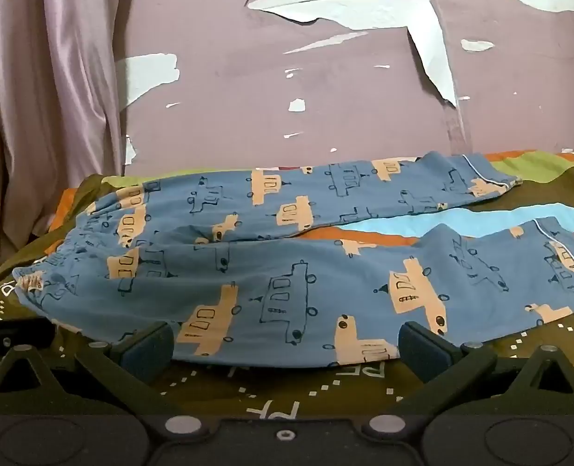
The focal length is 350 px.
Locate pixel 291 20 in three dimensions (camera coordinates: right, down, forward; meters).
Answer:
(0.008, -0.345, 0.488)

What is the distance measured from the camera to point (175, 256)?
34.0 centimetres

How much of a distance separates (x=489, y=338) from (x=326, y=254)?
0.166 m

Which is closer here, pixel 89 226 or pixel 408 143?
pixel 89 226

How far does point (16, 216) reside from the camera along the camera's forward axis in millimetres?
478

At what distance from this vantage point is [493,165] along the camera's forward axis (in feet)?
1.550

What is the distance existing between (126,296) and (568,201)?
53.4cm

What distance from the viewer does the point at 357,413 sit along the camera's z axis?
0.562ft

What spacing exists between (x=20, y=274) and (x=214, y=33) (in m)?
0.464

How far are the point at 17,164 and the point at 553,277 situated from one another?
0.739 metres

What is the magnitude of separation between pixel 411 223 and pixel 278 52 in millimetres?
351

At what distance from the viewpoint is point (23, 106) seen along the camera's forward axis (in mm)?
449

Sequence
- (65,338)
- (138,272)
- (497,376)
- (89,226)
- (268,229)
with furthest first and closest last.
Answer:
(89,226) > (268,229) > (138,272) > (65,338) > (497,376)

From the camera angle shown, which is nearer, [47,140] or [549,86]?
[549,86]

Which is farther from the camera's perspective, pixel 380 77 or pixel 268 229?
pixel 380 77

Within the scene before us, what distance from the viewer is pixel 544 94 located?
1.596 feet

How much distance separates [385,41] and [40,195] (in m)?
0.682

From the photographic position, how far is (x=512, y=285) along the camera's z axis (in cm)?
24.6

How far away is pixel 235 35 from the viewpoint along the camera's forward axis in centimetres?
50.4

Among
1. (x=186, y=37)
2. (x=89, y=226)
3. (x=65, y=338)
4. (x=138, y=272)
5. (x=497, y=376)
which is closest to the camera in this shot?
(x=497, y=376)

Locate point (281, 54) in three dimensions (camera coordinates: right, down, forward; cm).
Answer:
(-0.9, -29.2, 51.5)

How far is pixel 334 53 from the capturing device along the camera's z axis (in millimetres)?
508

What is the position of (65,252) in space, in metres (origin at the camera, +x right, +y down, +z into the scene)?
(-0.285, 0.023, 0.383)
